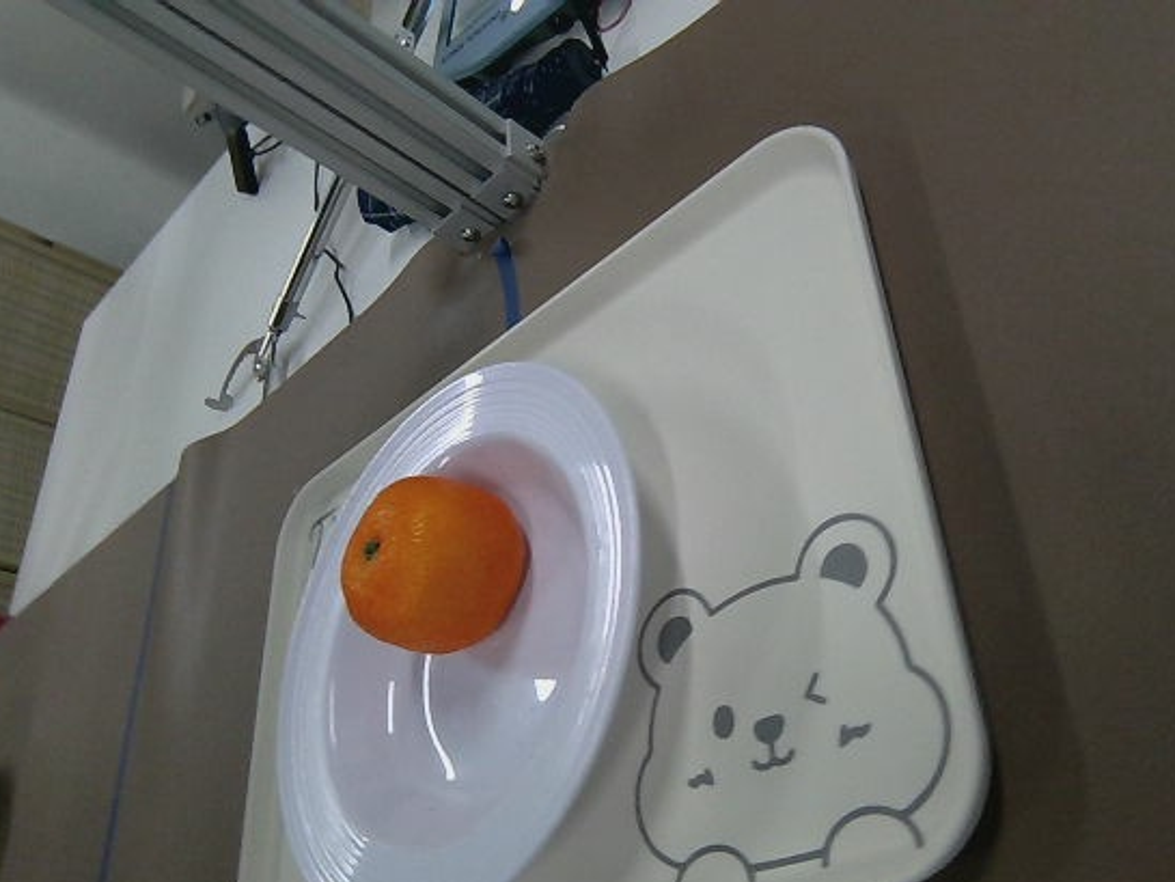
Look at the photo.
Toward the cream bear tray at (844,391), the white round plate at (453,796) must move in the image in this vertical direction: up.
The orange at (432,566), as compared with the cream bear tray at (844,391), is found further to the left in the image.
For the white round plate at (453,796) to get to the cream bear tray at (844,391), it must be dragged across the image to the right.
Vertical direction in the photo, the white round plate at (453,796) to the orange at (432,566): up.
